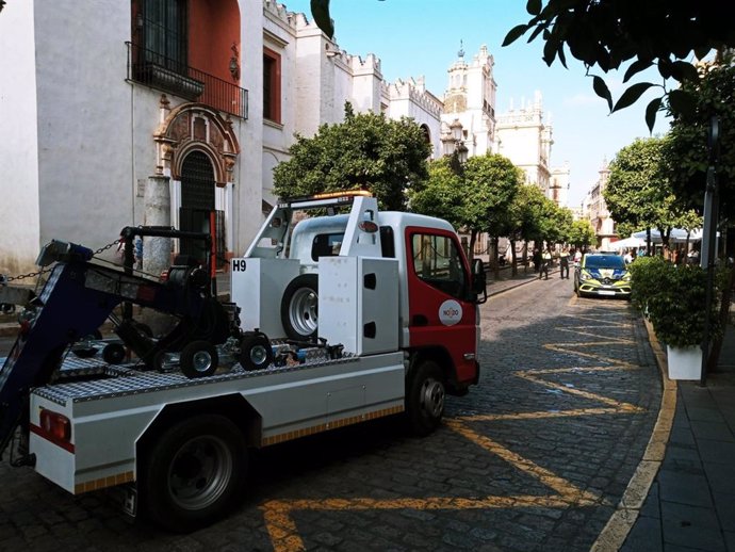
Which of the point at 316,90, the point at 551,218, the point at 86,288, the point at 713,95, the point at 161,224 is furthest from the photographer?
the point at 551,218

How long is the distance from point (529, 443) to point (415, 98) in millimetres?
33578

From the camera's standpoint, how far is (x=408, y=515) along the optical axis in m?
4.20

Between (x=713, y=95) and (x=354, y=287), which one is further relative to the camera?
(x=713, y=95)

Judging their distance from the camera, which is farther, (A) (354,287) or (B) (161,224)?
(B) (161,224)

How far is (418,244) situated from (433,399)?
1.59 metres

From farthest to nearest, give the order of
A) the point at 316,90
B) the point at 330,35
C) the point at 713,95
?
the point at 316,90, the point at 713,95, the point at 330,35

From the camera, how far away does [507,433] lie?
20.4ft

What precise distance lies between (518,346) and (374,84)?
21.3 metres

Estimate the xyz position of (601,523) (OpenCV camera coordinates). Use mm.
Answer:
(1610, 1706, 4082)

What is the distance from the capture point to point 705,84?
802 cm

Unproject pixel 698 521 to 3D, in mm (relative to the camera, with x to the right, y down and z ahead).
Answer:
(2237, 1660, 4008)

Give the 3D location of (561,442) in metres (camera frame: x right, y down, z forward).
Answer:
(1.94, 1.66, 5.91)

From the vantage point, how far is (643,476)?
4816mm

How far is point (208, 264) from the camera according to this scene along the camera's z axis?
4910mm

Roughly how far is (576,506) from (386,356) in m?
1.95

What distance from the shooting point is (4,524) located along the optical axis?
3.99 metres

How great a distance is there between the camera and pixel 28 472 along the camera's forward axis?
4.92 m

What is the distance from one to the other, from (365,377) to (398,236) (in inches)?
57.2

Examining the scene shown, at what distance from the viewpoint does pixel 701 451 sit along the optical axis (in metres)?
5.43

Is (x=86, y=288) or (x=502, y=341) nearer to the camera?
(x=86, y=288)

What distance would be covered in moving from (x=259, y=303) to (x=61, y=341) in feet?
7.54

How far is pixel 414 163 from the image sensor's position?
16969mm
